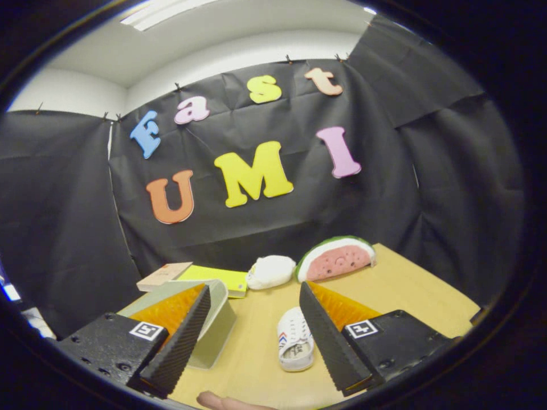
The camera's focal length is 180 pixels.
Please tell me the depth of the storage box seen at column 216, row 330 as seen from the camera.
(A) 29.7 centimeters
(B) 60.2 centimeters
(A)
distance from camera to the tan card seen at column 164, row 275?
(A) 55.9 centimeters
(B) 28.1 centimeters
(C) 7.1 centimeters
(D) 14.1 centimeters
(A)
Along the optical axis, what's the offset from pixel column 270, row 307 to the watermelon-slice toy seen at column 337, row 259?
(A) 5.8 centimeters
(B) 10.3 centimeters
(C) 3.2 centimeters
(B)
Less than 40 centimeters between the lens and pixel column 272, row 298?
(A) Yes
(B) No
(B)
